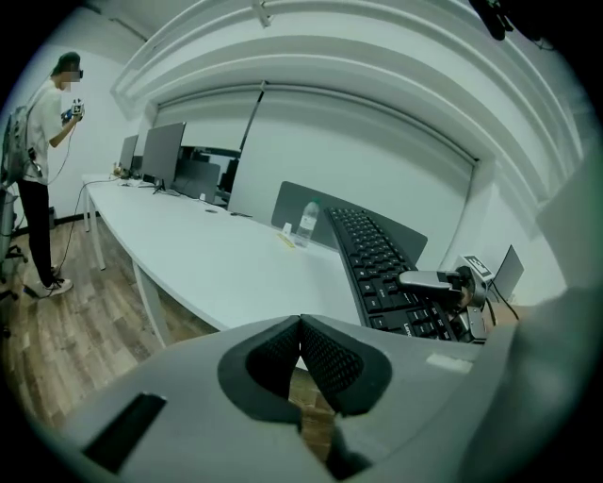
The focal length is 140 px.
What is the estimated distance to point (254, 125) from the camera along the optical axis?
0.894 meters

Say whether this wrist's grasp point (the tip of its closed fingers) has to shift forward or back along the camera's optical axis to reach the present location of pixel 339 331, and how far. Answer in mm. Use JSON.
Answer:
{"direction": "back", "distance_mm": 33}

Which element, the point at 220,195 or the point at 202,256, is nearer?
the point at 202,256

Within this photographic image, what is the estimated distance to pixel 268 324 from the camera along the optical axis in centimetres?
8.8

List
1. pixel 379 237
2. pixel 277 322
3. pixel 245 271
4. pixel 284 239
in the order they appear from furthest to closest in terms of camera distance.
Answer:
pixel 284 239 → pixel 245 271 → pixel 379 237 → pixel 277 322

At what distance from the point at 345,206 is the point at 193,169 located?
0.980 m

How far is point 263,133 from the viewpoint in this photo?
2.939 ft

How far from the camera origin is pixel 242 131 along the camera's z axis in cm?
92.1

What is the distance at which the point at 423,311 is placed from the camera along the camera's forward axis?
14.5 cm

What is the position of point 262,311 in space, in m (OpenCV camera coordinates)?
(-0.069, 0.122, 0.230)

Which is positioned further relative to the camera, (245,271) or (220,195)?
(220,195)

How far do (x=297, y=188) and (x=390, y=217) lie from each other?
64.2 centimetres

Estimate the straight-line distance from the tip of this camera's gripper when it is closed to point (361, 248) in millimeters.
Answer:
174

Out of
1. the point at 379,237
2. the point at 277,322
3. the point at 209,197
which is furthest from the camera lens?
the point at 209,197

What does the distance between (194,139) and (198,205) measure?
3.164ft

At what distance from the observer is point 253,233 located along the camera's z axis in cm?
58.9

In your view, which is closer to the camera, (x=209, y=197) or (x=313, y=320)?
(x=313, y=320)

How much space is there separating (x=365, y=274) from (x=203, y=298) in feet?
0.878

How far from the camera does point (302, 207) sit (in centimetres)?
67.7

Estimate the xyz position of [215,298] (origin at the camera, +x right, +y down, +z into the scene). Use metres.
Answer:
(-0.152, 0.099, 0.217)

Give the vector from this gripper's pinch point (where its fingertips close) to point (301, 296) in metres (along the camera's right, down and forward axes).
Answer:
(-0.008, 0.068, 0.194)

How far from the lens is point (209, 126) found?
38.02 inches

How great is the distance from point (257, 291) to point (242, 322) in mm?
81

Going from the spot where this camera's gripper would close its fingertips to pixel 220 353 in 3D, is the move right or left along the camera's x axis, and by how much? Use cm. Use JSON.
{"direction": "left", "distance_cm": 4.6}

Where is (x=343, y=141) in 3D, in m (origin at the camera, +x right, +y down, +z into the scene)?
(0.273, -0.659, 0.804)

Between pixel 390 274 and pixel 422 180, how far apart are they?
98.3cm

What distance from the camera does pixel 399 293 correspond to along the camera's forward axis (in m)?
0.169
